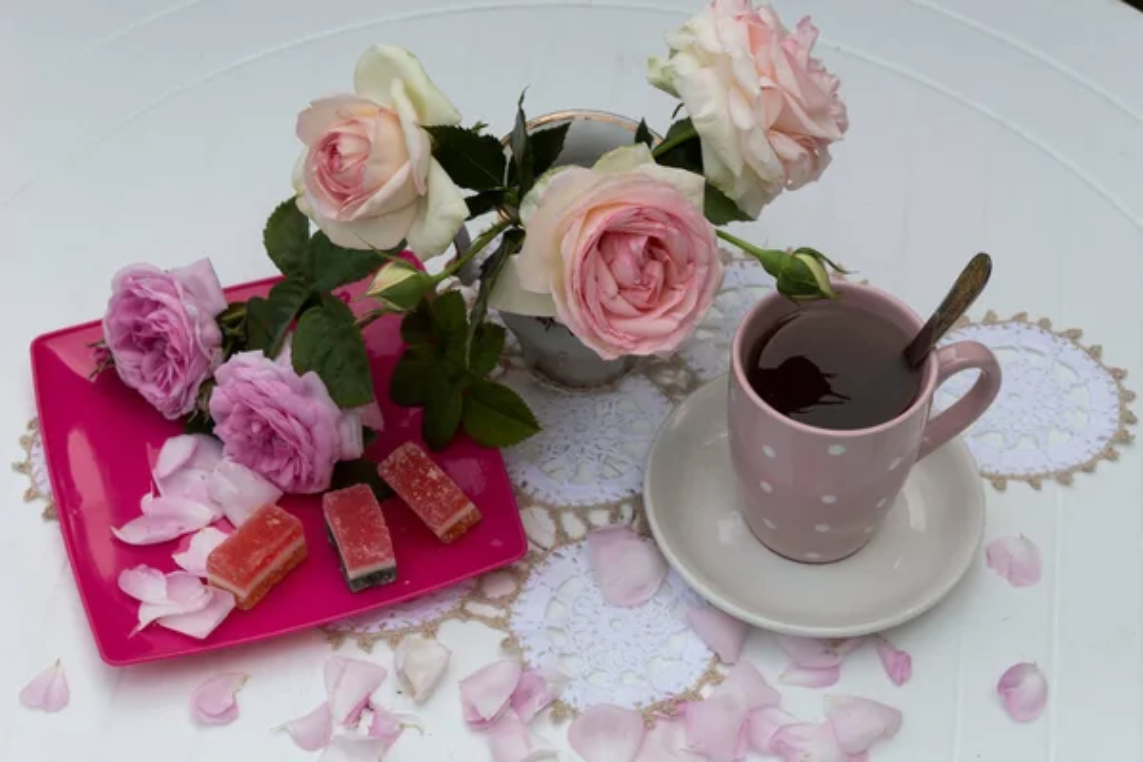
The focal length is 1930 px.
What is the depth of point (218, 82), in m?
1.012
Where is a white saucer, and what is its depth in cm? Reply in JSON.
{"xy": [804, 587], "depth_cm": 79.2}
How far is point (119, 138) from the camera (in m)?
0.985
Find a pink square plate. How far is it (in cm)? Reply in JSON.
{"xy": [120, 477], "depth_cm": 82.9}
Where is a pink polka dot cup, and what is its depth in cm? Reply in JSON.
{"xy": [839, 465], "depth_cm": 74.0}
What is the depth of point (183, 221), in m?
0.948
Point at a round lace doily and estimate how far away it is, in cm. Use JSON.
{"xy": [1042, 402], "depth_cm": 85.5}
